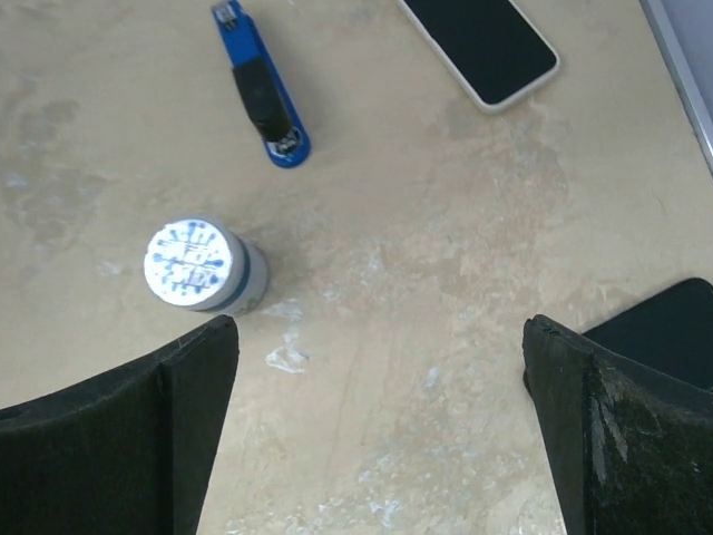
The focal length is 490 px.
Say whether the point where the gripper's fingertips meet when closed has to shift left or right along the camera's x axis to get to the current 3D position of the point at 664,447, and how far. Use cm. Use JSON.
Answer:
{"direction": "right", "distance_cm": 4.1}

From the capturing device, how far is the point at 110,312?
411mm

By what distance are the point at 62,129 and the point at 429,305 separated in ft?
1.207

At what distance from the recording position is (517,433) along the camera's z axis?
339mm

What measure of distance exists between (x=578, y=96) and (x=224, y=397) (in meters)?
0.370

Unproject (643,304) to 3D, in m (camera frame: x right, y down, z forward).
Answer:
(0.206, 0.027, 0.333)

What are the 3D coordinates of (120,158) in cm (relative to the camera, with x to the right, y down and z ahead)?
(-20.7, -9.6, 43.9)

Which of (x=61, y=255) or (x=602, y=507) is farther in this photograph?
(x=61, y=255)

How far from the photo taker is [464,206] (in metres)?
0.379

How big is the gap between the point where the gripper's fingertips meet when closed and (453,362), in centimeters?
22.4

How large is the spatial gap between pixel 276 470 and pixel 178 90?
1.101 ft

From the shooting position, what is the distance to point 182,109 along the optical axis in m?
0.439

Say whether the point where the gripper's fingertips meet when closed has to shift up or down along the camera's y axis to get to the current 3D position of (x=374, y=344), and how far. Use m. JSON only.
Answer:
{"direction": "down", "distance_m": 0.042}

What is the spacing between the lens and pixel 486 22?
0.398 metres

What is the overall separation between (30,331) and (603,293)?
46.4 centimetres

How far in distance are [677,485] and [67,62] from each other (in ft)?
1.835

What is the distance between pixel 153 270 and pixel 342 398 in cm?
16.2

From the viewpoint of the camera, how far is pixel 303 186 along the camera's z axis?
0.405 m

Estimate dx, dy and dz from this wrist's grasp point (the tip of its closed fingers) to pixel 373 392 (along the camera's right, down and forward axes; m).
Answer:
(0.006, 0.076, 0.213)

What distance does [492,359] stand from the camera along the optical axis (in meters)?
0.352

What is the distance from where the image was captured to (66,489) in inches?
2.81

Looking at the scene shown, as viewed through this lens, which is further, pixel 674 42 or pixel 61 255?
pixel 61 255

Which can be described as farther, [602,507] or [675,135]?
[675,135]

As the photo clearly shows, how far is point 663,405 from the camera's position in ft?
0.247

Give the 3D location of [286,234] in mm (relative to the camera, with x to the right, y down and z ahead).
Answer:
(-56, -26, 399)

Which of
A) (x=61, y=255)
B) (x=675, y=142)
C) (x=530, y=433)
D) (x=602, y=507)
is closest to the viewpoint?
(x=602, y=507)

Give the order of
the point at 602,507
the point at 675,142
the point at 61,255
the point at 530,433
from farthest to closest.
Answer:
the point at 61,255
the point at 675,142
the point at 530,433
the point at 602,507
